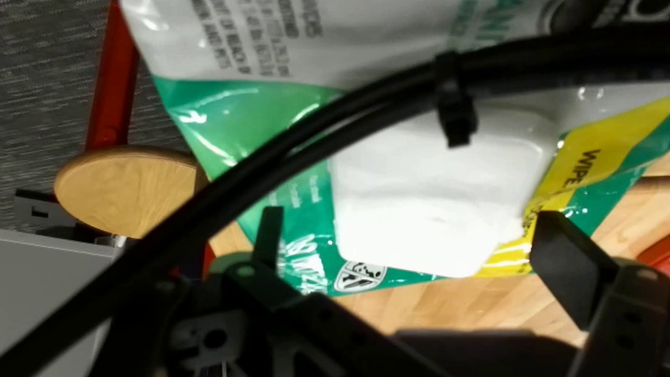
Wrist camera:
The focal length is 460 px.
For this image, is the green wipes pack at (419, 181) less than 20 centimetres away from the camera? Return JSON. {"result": true}
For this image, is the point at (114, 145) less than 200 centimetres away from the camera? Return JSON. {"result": true}
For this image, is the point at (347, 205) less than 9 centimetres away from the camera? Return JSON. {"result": false}
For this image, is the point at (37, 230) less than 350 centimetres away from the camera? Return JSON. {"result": true}
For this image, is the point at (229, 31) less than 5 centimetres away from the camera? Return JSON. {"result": false}
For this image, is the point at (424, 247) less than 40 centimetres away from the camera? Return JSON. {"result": true}
